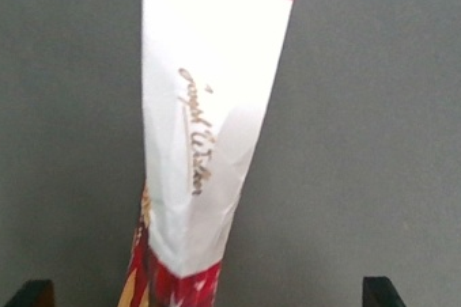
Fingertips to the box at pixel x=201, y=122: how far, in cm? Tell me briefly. The gap is 6.1 centimeters.
